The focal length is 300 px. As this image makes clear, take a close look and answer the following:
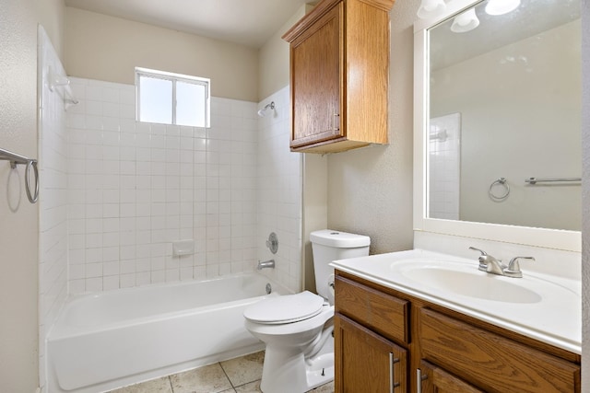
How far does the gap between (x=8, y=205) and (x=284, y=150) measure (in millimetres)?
1737

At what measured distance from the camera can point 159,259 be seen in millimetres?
2625

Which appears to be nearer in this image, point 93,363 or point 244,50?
point 93,363

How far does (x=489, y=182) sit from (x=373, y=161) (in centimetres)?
66

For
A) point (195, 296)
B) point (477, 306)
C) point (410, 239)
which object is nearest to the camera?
point (477, 306)

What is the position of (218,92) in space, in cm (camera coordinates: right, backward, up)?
(-73, -285, 100)

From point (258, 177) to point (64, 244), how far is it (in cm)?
166

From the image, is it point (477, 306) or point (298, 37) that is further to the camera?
point (298, 37)

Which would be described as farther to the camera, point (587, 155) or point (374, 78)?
point (374, 78)

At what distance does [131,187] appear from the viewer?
2.52 metres

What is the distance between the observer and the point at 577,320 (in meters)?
0.69

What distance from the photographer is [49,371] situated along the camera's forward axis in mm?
1627

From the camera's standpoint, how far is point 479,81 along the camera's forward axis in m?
1.36

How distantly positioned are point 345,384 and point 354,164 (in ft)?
4.17

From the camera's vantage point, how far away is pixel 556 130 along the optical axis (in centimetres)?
111

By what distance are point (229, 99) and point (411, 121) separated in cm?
189

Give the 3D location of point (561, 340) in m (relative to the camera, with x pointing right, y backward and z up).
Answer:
(0.56, -0.63, -0.30)

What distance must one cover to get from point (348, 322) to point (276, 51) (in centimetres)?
236

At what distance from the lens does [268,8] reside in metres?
2.29

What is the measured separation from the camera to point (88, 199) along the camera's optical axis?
237 cm

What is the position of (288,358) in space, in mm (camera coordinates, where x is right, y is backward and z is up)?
(-40, -1699, -928)

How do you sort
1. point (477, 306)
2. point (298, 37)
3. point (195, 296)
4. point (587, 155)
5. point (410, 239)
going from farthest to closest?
point (195, 296) → point (298, 37) → point (410, 239) → point (477, 306) → point (587, 155)

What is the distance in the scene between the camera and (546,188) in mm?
1127
